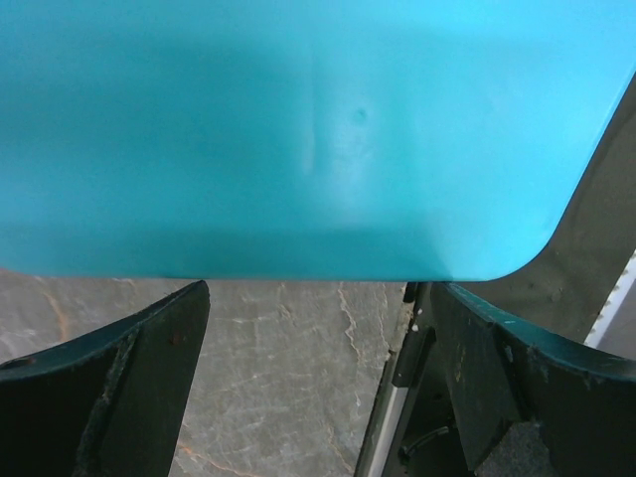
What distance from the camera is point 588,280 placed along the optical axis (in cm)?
22.3

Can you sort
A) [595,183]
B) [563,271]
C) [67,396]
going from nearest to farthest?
[67,396], [595,183], [563,271]

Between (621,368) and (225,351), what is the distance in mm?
194

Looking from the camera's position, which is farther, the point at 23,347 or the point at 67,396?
the point at 23,347

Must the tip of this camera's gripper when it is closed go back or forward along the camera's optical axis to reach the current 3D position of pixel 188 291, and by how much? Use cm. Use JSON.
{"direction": "back", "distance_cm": 2.1}

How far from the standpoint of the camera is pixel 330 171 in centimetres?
10.7

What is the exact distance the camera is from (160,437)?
0.104 metres

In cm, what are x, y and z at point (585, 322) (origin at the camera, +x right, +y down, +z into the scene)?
(16.2, 5.1, 23.8)

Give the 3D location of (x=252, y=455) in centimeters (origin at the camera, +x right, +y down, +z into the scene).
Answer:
(-4.9, 14.9, 26.8)

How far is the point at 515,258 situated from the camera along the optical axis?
13.0 cm

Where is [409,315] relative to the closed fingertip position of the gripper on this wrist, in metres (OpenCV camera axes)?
(0.051, 0.025, 0.074)

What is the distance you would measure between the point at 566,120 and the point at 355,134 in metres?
0.064

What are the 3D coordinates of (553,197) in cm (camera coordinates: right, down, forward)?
(7.3, -1.4, 12.3)

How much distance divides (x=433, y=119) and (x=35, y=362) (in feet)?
0.354

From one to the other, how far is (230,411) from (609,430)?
0.228 m

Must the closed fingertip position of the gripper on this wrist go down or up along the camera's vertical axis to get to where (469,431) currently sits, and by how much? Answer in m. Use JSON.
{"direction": "down", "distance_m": 0.036}

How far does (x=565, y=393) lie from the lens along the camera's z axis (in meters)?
0.067

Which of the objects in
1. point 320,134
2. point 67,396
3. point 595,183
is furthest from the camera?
point 595,183

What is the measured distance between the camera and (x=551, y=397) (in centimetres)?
7.1

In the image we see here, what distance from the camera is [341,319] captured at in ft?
0.720

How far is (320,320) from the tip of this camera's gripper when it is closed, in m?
0.074

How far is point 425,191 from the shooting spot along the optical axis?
0.116 m

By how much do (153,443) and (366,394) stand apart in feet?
0.569

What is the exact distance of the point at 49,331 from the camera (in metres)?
0.202

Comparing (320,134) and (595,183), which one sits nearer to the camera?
(320,134)

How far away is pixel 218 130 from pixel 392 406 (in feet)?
0.737

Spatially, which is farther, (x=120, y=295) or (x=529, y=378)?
(x=120, y=295)
